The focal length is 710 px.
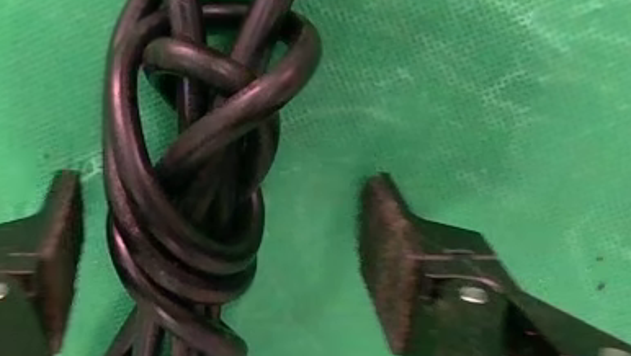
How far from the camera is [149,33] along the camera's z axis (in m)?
0.13

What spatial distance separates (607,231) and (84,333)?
0.379ft

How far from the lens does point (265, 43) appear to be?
0.13 m

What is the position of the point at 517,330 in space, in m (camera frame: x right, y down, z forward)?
(0.032, 0.025, 0.125)

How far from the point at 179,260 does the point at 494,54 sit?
72mm

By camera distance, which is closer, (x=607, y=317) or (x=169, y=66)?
(x=169, y=66)

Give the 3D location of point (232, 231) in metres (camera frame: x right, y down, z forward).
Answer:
(-0.017, 0.010, 0.140)

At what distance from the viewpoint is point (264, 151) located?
0.14 metres

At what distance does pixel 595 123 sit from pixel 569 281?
3.5 centimetres

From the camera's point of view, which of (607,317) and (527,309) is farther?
(607,317)

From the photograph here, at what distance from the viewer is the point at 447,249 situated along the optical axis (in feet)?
0.45

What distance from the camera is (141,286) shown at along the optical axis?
0.13m

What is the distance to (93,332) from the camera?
0.16m

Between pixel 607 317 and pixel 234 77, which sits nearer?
pixel 234 77

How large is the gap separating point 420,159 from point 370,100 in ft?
0.05

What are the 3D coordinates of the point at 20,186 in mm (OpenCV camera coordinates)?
(-64, 2, 147)

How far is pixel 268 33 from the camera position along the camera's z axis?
127 millimetres

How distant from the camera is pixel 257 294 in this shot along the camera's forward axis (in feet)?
0.52

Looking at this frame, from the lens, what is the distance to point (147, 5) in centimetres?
12.9

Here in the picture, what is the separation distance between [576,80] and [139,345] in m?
0.10
